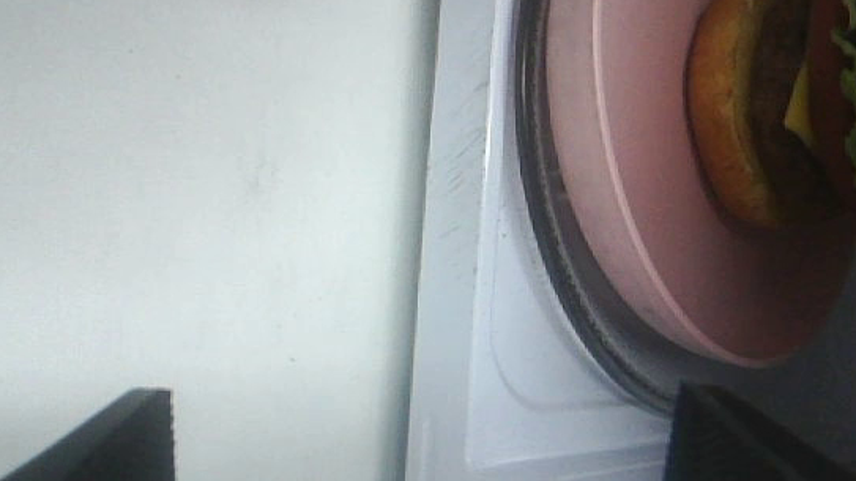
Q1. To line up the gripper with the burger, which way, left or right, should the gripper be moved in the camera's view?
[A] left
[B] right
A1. B

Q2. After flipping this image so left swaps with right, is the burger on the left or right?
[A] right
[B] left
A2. B

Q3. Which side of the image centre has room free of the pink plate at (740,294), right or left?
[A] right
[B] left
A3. B

